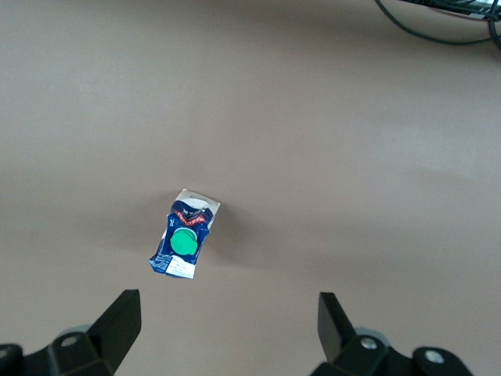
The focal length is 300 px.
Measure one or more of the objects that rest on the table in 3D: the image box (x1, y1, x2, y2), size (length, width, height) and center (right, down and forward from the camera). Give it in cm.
- blue milk carton: [150, 189, 220, 279], [9.0, 6.8, 19.4], [-9.3, 5.8, 48.0] cm

